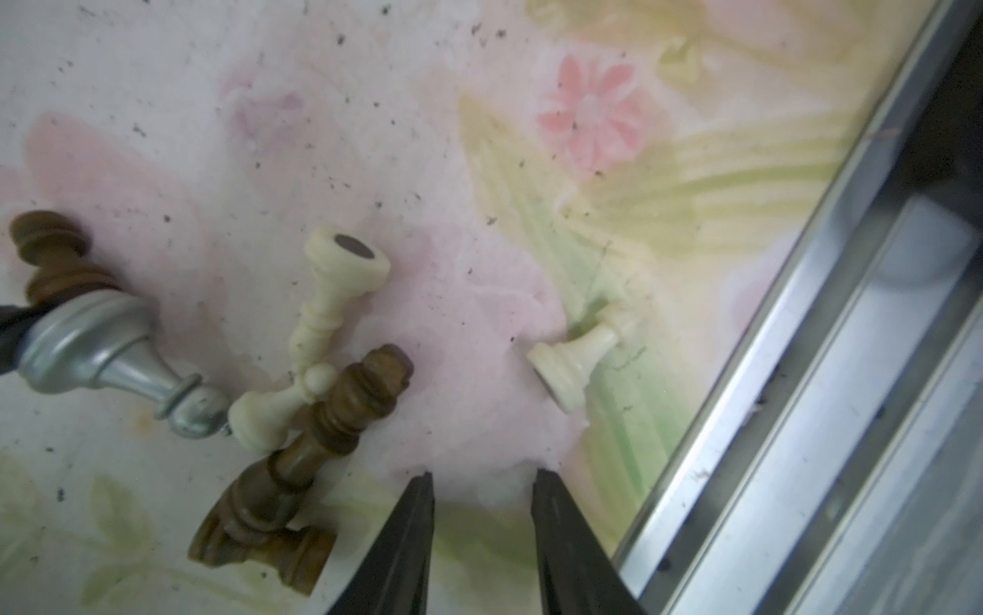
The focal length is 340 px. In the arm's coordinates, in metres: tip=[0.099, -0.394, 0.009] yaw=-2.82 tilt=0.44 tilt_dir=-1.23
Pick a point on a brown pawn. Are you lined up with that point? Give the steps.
Brown pawn: at (243, 530)
Going straight down, the gripper lands at: (485, 492)
Gap right in the picture: about -0.057 m
Gap up in the picture: about 0.000 m
Picture right, in the arm's axes = (cos(yaw), sin(yaw)) = (cos(-2.82), sin(-2.82)) = (-0.949, -0.316)
Picture up, in the arm's axes = (-sin(yaw), cos(yaw)) = (0.316, -0.949)
Move = gap right * picture right + gap up * picture up = -0.057 * (-0.949, -0.316) + 0.000 * (0.316, -0.949) = (0.054, 0.018) m
New position = tip + move = (0.099, -0.394) + (0.054, 0.018) = (0.153, -0.376) m
Length of the move = sqrt(0.054^2 + 0.018^2) = 0.057 m
Lined up (within 0.02 m)? 0.057 >= 0.02, so no
